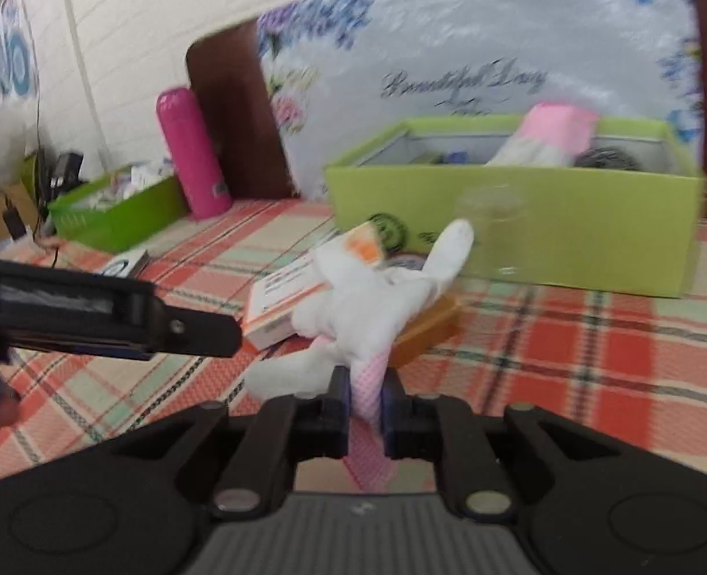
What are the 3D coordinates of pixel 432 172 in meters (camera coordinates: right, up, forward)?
(0.054, 0.078, 0.283)

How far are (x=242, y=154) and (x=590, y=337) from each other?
1.691 ft

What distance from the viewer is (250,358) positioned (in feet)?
0.978

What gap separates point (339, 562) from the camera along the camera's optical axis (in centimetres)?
4.6

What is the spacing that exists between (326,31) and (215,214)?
0.308 metres

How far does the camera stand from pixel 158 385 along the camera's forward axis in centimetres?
28.9

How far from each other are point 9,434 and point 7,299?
286mm

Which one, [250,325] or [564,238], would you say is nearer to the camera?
[564,238]

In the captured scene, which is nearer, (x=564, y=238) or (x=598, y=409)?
(x=598, y=409)

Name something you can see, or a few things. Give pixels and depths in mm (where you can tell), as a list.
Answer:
- medicine box (292, 292)
- gold packet (432, 326): 253 mm
- lime-green box (562, 228): 256 mm

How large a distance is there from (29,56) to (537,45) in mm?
1241

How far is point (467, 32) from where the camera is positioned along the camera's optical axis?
349mm

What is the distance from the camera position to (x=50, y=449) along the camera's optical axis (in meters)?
0.241

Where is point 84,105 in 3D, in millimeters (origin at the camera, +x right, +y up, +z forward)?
(-613, 404, 769)

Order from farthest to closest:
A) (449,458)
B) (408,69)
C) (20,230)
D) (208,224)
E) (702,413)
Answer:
(20,230) → (208,224) → (408,69) → (702,413) → (449,458)

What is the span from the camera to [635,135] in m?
0.313

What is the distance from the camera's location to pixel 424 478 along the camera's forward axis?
177mm

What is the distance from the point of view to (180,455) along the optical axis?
68mm
